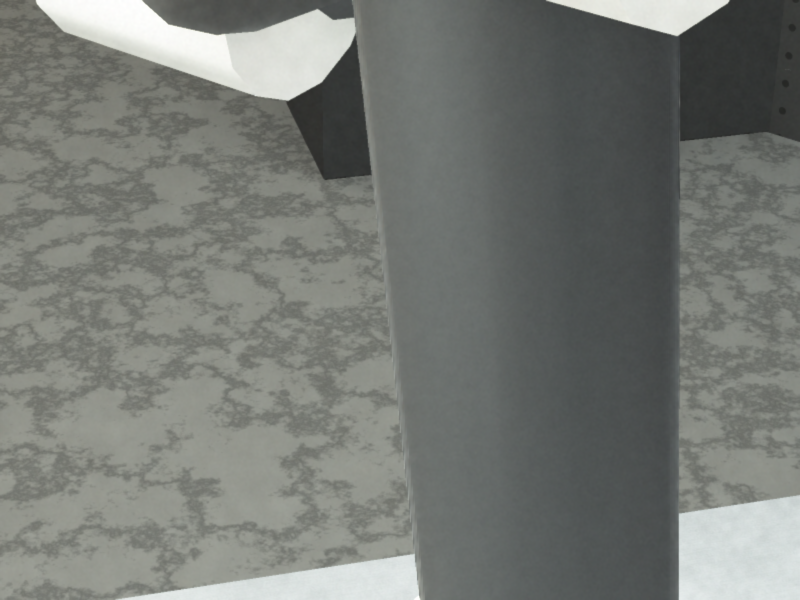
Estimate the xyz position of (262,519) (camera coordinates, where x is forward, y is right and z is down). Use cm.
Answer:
(223.4, -15.3, 24.4)

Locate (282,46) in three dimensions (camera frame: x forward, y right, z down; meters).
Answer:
(0.589, -0.035, -0.074)

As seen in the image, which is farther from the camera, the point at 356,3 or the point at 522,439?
the point at 522,439

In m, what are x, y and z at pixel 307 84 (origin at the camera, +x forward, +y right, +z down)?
(0.605, -0.028, -0.065)

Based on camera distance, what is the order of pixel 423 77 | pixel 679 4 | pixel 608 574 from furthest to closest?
1. pixel 608 574
2. pixel 423 77
3. pixel 679 4

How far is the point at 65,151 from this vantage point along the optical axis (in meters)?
3.015

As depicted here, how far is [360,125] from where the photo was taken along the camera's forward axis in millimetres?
2908

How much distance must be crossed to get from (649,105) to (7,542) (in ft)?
6.368

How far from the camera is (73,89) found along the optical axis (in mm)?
3206

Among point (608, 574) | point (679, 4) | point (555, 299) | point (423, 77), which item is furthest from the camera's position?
point (608, 574)

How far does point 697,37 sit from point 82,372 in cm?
108.0

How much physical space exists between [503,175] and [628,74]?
0.086ft

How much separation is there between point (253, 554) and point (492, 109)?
1.890 m

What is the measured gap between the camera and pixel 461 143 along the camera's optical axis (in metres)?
0.329

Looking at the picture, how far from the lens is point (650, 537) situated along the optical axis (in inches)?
15.56

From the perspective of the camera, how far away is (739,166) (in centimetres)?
299.4

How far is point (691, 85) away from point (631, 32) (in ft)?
8.985

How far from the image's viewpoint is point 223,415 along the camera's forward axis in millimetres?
2411

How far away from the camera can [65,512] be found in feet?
7.353

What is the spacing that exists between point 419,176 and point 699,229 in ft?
8.274

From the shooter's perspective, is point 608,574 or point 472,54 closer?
point 472,54

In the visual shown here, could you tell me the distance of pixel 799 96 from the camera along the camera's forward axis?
9.956ft

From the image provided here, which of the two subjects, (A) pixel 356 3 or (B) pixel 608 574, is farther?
(B) pixel 608 574
